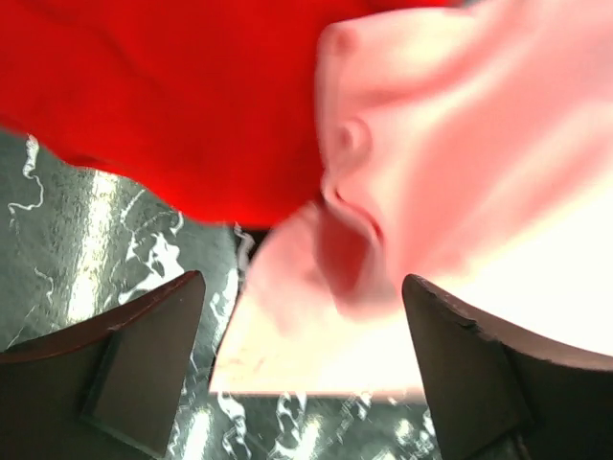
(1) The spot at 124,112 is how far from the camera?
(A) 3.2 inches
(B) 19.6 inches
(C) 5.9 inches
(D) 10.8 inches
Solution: (C) 5.9 inches
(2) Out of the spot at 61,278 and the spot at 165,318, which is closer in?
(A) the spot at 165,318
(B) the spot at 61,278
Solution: (A) the spot at 165,318
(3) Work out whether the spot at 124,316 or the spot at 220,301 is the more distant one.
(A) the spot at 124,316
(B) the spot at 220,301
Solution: (B) the spot at 220,301
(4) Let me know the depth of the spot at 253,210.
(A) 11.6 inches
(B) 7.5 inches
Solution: (B) 7.5 inches
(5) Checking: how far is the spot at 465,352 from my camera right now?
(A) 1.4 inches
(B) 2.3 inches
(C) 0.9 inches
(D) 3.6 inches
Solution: (D) 3.6 inches
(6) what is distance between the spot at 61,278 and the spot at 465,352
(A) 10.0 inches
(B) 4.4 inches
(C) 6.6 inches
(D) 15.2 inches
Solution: (A) 10.0 inches
